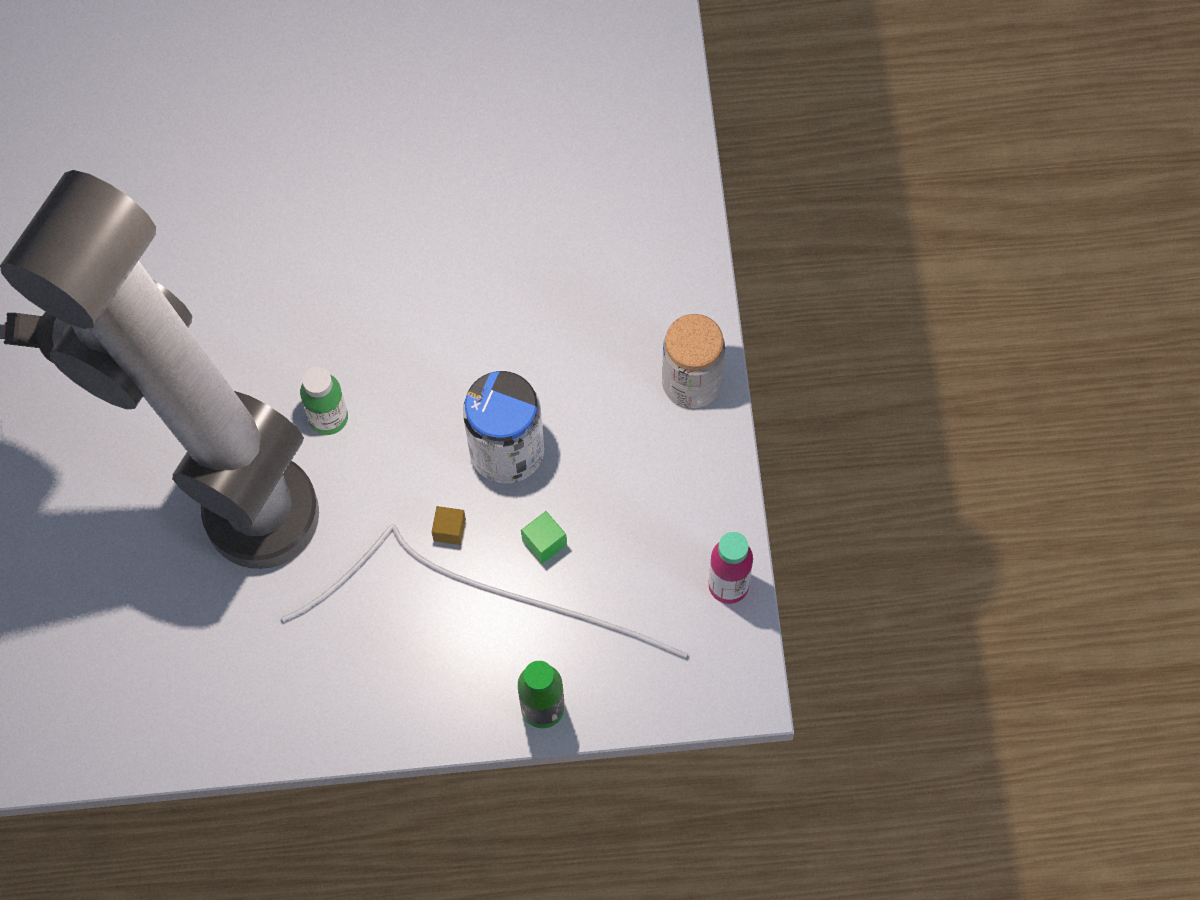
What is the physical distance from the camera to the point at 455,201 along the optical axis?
105.14 inches

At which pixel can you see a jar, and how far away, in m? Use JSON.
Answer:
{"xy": [693, 361], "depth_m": 2.467}

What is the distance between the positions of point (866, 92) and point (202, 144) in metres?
1.31

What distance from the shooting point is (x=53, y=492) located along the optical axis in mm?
2544

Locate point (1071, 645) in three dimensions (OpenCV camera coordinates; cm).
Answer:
(66.8, 27.7, 332.2)

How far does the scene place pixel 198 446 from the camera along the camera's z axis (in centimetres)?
227.7

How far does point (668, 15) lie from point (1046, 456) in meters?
1.02

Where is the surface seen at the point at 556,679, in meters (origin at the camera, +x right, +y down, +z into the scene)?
(-0.044, 0.231, 2.359)

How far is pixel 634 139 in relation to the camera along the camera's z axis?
2698mm

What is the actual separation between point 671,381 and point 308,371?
0.39 metres

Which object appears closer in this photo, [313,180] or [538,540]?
[538,540]

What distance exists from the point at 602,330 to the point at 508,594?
32.6 centimetres

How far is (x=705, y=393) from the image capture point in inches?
99.79

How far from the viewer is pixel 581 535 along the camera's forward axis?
251.9 cm

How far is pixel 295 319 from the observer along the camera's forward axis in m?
2.62

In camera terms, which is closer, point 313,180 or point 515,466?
point 515,466

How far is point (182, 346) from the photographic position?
2.16 meters

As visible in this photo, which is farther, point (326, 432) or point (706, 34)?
point (706, 34)
